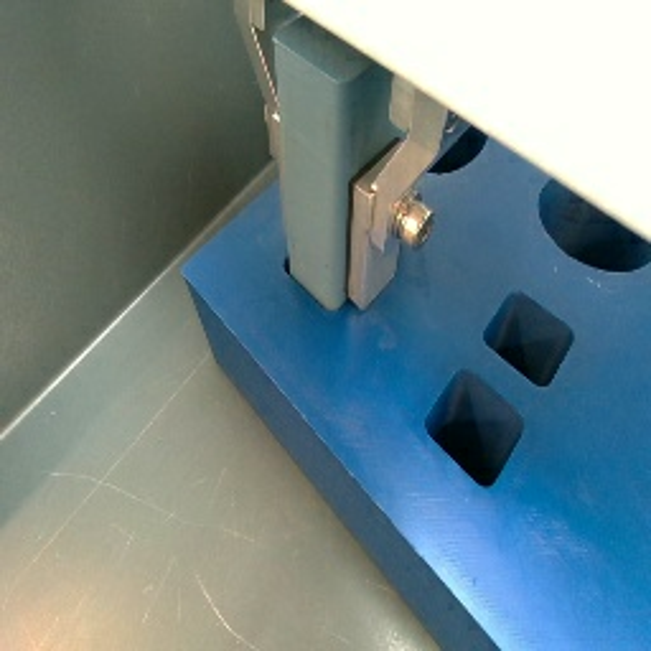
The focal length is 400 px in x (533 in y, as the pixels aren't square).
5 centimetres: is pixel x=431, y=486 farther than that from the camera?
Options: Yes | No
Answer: Yes
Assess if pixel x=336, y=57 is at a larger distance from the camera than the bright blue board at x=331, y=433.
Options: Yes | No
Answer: No
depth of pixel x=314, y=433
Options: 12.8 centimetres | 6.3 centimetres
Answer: 12.8 centimetres
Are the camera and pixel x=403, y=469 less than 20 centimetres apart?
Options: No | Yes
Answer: Yes
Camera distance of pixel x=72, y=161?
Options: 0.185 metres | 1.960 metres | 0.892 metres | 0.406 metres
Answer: 0.185 metres
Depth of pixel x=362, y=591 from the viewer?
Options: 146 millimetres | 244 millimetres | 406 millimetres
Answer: 146 millimetres
